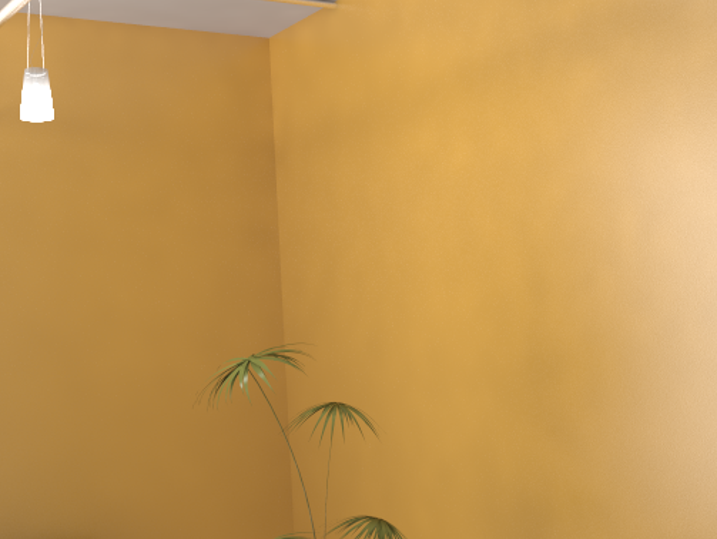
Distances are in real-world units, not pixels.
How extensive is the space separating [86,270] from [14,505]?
65.3 inches

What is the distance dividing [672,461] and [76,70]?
5350 mm

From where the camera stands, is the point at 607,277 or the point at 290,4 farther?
the point at 290,4

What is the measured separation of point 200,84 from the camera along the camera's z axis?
391 inches

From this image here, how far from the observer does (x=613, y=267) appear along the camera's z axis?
6.73 m

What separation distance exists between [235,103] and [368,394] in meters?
2.65

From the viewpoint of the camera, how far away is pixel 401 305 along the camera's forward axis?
8.59m

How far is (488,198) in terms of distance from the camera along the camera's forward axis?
771 cm

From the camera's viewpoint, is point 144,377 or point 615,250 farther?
point 144,377

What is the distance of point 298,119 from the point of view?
388 inches

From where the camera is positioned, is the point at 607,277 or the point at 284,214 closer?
the point at 607,277

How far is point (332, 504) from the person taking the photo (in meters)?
9.43

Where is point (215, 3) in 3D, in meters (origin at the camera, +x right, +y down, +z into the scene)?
(-1.03, -1.94, 9.27)

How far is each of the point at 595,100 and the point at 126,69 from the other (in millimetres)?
4165

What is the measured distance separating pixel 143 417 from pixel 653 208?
4.50 m

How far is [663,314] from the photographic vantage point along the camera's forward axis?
641 centimetres

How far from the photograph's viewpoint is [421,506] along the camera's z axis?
27.6 ft

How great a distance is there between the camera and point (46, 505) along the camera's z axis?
9.05m

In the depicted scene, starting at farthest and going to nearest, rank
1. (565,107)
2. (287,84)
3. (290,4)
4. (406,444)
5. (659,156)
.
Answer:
(287,84) → (290,4) → (406,444) → (565,107) → (659,156)

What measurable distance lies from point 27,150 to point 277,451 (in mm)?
2906

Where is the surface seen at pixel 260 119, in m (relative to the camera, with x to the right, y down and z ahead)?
(-0.78, -1.20, 10.16)

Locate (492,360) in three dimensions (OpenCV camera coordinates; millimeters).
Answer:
(815, 550, 7704)

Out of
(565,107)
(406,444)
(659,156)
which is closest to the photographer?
(659,156)
